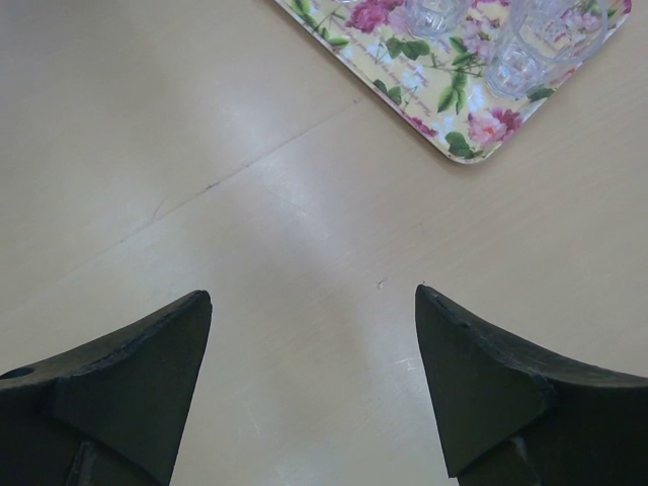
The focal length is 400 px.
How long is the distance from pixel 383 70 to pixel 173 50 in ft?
0.596

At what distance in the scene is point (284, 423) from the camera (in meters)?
0.297

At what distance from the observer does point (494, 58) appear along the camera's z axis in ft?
1.096

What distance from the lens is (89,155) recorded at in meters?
0.331

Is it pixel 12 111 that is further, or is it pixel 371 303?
pixel 12 111

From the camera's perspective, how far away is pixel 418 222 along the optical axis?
12.55 inches

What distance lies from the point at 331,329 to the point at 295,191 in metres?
0.113

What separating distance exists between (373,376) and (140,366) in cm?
23.4

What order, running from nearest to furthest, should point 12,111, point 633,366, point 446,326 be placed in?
point 446,326, point 633,366, point 12,111

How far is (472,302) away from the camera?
0.309m

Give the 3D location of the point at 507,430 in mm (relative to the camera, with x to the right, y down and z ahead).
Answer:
(34, 34, 74)

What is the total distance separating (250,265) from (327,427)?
0.135 m

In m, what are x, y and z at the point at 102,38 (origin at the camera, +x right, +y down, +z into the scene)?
(-0.196, -0.181, 0.347)

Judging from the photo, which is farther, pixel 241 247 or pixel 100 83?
pixel 100 83

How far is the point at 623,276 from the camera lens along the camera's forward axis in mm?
310

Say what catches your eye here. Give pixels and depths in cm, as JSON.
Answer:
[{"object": "tray", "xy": [437, 88], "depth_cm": 33.2}]

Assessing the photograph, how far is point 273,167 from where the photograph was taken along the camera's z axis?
327 millimetres

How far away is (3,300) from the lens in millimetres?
313
